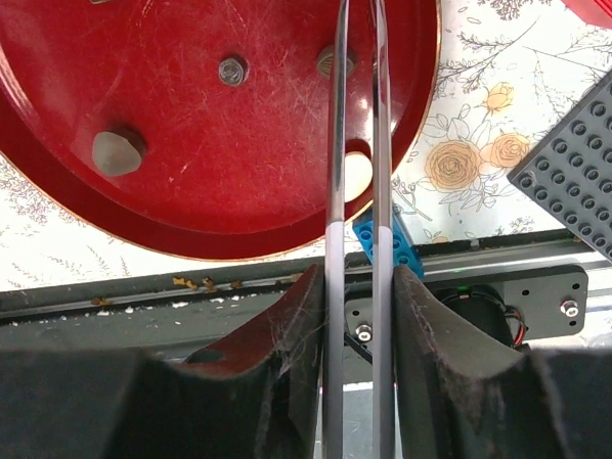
- The round red plate seen at (69, 67) is to the right of the end effector, true?
- No.
- How far should I advance the hand so its fingertips are level with the round red plate seen at (69, 67), in cm?
- 17.9 cm ahead.
